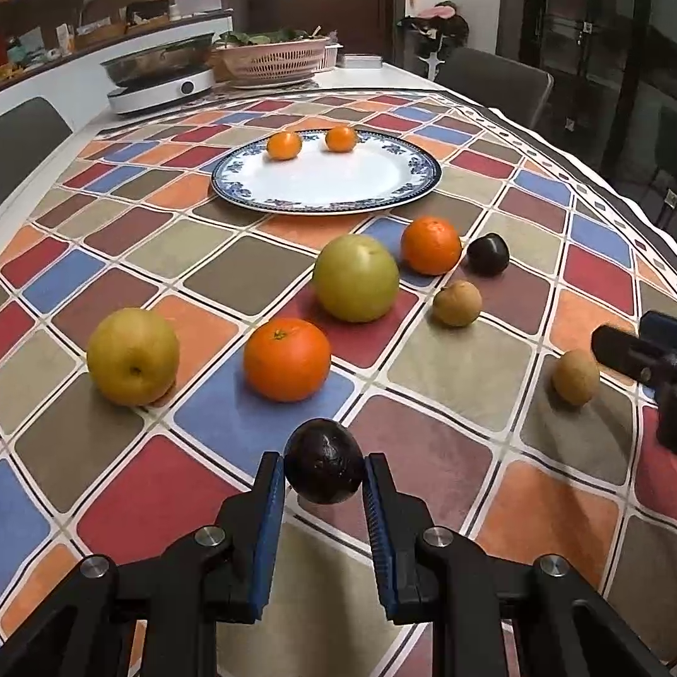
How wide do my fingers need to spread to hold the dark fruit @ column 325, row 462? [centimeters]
2.4 centimeters
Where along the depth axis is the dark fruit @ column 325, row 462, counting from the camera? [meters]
0.111 meters
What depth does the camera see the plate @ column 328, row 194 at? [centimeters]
30.9 centimeters
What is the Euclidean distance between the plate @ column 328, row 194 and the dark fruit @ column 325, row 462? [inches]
10.4 inches
